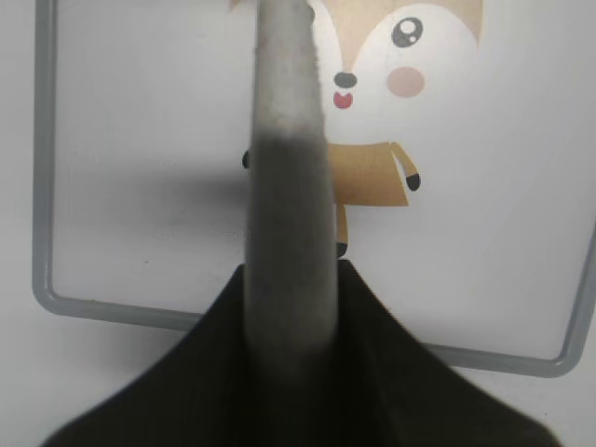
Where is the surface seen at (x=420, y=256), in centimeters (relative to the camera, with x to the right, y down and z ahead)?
(4.8, 2.0, 18.1)

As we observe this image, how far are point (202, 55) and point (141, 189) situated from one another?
2.24 inches

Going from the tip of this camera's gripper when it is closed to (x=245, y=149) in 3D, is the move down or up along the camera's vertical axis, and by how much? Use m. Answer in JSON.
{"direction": "up", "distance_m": 0.047}

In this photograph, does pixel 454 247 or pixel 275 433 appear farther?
pixel 454 247

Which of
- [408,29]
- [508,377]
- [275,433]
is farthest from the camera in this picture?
[508,377]

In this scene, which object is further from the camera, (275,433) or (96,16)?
(96,16)

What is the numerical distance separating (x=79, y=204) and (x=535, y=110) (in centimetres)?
17.7

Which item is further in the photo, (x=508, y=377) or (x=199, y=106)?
(x=508, y=377)

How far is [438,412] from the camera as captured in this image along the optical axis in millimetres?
61

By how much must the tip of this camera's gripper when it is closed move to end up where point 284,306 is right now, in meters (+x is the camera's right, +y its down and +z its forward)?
(-0.002, -0.007, -0.037)

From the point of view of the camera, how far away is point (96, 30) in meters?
0.169

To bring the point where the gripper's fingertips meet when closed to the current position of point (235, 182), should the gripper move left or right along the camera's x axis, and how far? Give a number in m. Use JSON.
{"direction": "left", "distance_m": 0.024}

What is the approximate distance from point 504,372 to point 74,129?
0.197m

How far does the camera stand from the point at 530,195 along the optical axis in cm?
17.4

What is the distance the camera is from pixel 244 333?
8.7 centimetres

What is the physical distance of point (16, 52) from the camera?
17.5 centimetres

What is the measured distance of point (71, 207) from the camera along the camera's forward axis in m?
0.183

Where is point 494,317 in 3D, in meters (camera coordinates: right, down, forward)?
(0.078, 0.044, 0.185)

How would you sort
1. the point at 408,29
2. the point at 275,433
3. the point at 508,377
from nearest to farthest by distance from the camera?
the point at 275,433
the point at 408,29
the point at 508,377

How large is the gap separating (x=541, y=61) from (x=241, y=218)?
0.405 feet

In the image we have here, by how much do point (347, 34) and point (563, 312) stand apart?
0.449 feet

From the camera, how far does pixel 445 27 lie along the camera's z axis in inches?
6.39

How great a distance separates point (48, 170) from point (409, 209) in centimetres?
14.1

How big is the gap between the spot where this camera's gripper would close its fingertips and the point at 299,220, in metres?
0.042

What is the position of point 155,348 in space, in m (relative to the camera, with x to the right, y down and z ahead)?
(-0.063, 0.062, 0.201)

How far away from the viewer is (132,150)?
17.7 centimetres

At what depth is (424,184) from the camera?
17.4 centimetres
